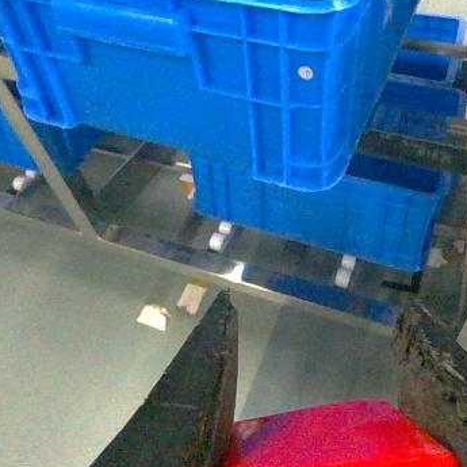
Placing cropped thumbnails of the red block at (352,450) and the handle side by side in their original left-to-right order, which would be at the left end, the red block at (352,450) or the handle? the handle
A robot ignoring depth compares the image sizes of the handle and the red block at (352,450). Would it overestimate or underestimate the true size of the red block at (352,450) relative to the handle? overestimate
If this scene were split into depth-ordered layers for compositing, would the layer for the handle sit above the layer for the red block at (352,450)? no
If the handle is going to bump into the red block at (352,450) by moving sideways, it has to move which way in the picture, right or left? right
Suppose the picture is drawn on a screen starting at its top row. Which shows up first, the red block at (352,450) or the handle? the handle
